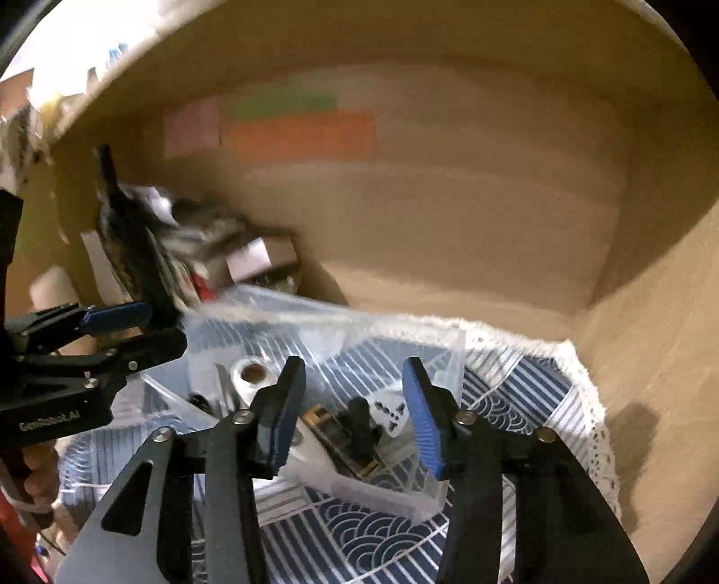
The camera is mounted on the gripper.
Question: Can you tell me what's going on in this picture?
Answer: A black gripper with blue finger pads reaches toward a clear plastic container of small items on a blue-and-white patterned cloth, with cardboard walls around it and another gripper at the left.

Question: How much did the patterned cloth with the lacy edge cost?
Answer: I can't tell the cloth's price from a photo.

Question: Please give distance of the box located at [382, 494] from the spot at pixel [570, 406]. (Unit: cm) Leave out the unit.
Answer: 23.3

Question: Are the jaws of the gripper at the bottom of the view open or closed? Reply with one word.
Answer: Open

